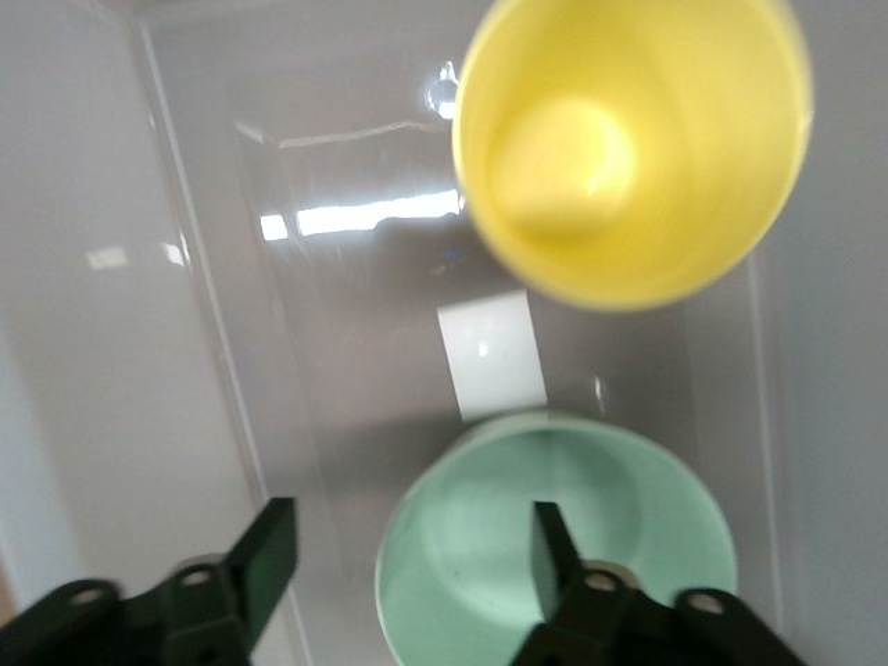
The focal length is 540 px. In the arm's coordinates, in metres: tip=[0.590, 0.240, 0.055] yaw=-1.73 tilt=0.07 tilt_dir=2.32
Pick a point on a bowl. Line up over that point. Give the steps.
Bowl: pixel (472, 555)
Going straight down, the gripper lands at: (426, 484)
Error right in the picture ≈ 0.018 m
Error up in the picture ≈ -0.041 m
Picture right, in the arm's axes = (cos(yaw), sin(yaw)) = (cos(-1.73), sin(-1.73)) = (-0.159, -0.987)
Picture up, in the arm's axes = (-sin(yaw), cos(yaw)) = (0.987, -0.159)
Move = error right × picture right + error up × picture up = 0.018 × (-0.159, -0.987) + (-0.041) × (0.987, -0.159) = (-0.043, -0.011) m
Goal = tip + move = (0.590, 0.240) + (-0.043, -0.011) = (0.547, 0.229) m
Length of the move = √((-0.043)² + (-0.011)²) = 0.044 m
Lined up before moving (within 0.02 m)? 0.044 ≥ 0.02, so no
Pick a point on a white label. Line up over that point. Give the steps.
White label: pixel (489, 361)
Going straight down, the gripper lands at: (426, 484)
Error right in the picture ≈ 0.025 m
Error up in the picture ≈ 0.045 m
Picture right, in the arm's axes = (cos(yaw), sin(yaw)) = (cos(-1.73), sin(-1.73)) = (-0.159, -0.987)
Picture up, in the arm's axes = (-sin(yaw), cos(yaw)) = (0.987, -0.159)
Move = error right × picture right + error up × picture up = 0.025 × (-0.159, -0.987) + 0.045 × (0.987, -0.159) = (0.040, -0.032) m
Goal = tip + move = (0.590, 0.240) + (0.040, -0.032) = (0.630, 0.208) m
Length of the move = √(0.040² + (-0.032)²) = 0.051 m
Lined up before moving (within 0.02 m)? 0.051 ≥ 0.02, so no
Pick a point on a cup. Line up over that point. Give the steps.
Cup: pixel (632, 146)
Going straight down, the gripper lands at: (426, 484)
Error right in the picture ≈ 0.075 m
Error up in the picture ≈ 0.124 m
Picture right, in the arm's axes = (cos(yaw), sin(yaw)) = (cos(-1.73), sin(-1.73)) = (-0.159, -0.987)
Picture up, in the arm's axes = (-sin(yaw), cos(yaw)) = (0.987, -0.159)
Move = error right × picture right + error up × picture up = 0.075 × (-0.159, -0.987) + 0.124 × (0.987, -0.159) = (0.110, -0.094) m
Goal = tip + move = (0.590, 0.240) + (0.110, -0.094) = (0.700, 0.146) m
Length of the move = √(0.110² + (-0.094)²) = 0.145 m
Lined up before moving (within 0.02 m)? 0.145 ≥ 0.02, so no
